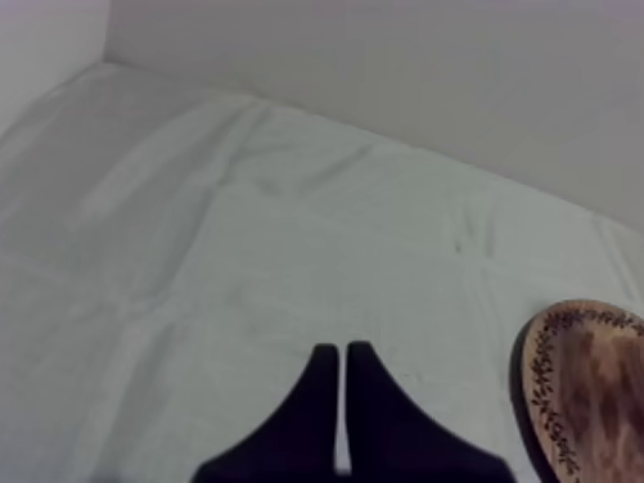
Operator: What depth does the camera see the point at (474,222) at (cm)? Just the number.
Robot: 53.3
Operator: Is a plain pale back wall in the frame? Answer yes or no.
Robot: Yes
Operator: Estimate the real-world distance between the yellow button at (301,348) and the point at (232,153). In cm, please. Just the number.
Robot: Not in the image
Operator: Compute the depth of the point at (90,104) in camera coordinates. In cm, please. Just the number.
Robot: 54.7
